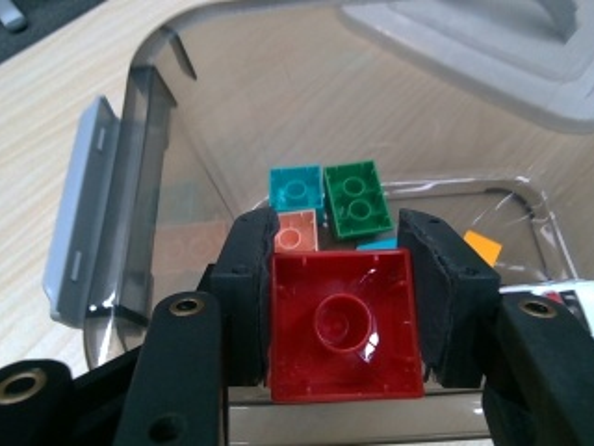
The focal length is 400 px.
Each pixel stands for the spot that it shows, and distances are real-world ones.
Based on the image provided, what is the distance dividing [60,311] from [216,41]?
0.402ft

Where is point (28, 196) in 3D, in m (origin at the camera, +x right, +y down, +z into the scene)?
(-0.193, -0.019, 0.290)

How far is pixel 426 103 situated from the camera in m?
0.302

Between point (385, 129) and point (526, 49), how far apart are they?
5.14 inches

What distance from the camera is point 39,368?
59 mm

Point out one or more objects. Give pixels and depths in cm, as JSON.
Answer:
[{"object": "red building brick", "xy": [346, 326], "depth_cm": 9.1}]

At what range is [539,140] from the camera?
0.917 ft

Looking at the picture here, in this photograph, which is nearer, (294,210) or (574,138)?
(294,210)

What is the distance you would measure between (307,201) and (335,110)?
9.5cm

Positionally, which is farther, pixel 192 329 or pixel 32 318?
pixel 32 318

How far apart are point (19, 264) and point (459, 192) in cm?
29.3

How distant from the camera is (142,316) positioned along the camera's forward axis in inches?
4.78

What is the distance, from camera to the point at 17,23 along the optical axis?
134.0cm

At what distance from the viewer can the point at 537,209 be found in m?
0.255

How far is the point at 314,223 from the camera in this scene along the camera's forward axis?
23.4cm

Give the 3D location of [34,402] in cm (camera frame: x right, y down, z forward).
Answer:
(-3.5, 2.4, 5.3)

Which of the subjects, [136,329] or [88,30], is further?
[88,30]

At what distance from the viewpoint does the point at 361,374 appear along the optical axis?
0.289 ft
